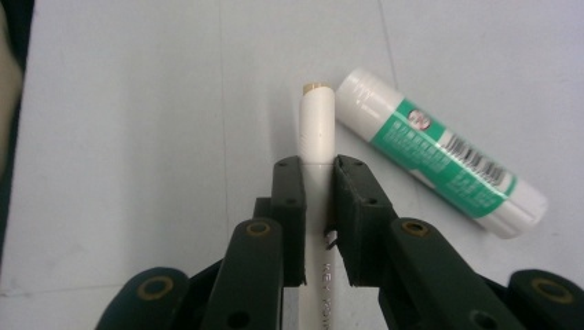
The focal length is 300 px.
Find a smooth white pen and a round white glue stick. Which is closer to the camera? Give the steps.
Smooth white pen: pixel (317, 131), depth ~ 9.6 cm
Round white glue stick: pixel (442, 153), depth ~ 12.5 cm
Compare the depths: 9.6 < 12.5
Answer: smooth white pen
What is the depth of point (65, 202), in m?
0.148
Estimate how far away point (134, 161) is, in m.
0.152
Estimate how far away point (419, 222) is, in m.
0.072
